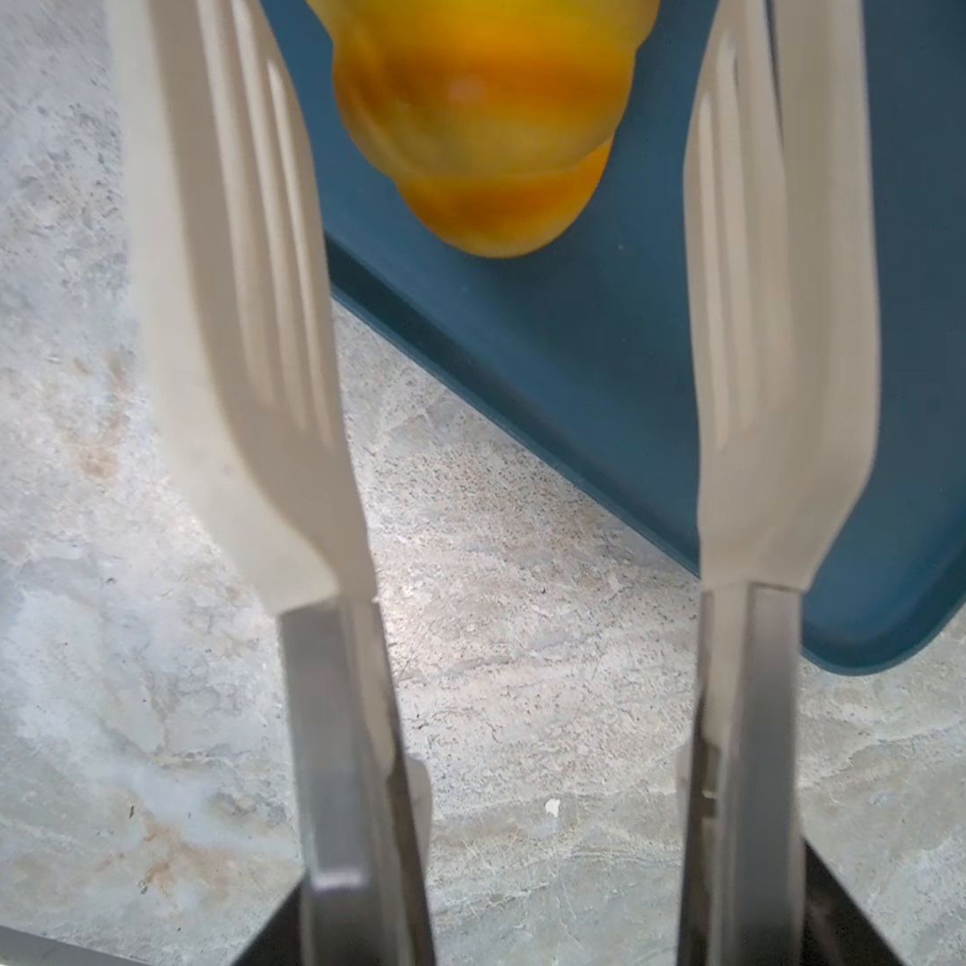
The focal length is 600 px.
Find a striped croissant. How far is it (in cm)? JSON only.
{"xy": [482, 42], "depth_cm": 9.8}
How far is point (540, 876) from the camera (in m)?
0.21
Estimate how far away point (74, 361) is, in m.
0.14
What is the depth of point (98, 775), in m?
0.17
